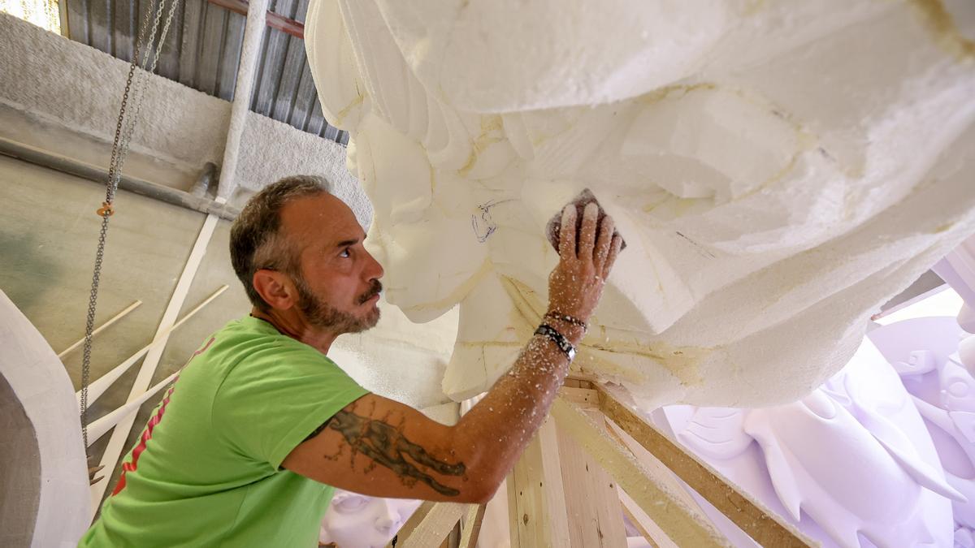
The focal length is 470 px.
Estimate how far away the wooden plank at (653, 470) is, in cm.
129.2
